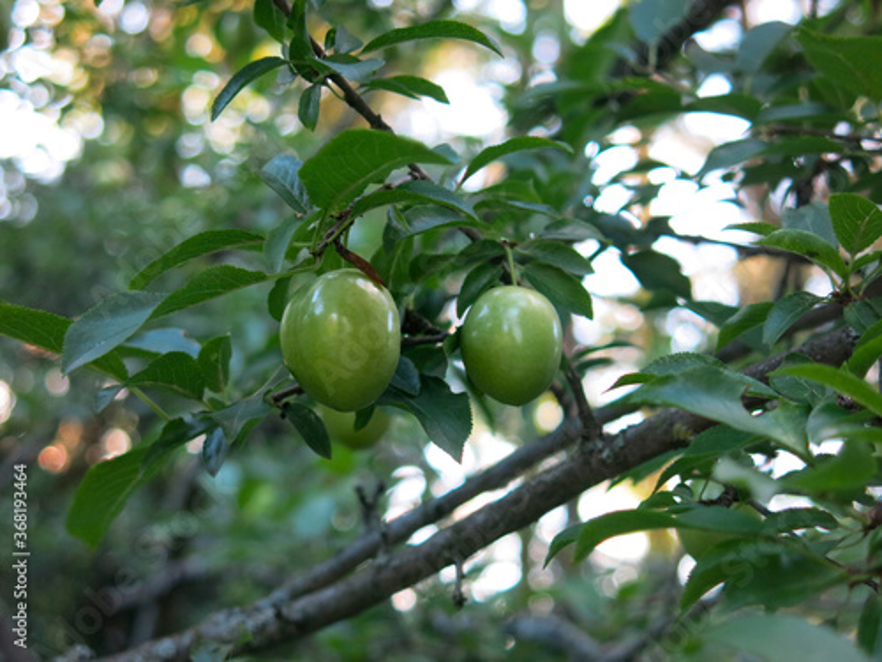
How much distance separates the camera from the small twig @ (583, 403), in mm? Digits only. 417
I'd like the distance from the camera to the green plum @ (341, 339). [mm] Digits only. 354
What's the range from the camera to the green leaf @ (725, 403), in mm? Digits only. 301
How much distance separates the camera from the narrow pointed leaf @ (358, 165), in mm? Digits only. 318
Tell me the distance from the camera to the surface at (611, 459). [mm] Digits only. 409
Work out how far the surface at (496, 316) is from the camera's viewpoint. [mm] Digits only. 371
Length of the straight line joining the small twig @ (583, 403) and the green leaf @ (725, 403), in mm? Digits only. 118
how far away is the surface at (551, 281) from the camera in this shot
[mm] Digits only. 400
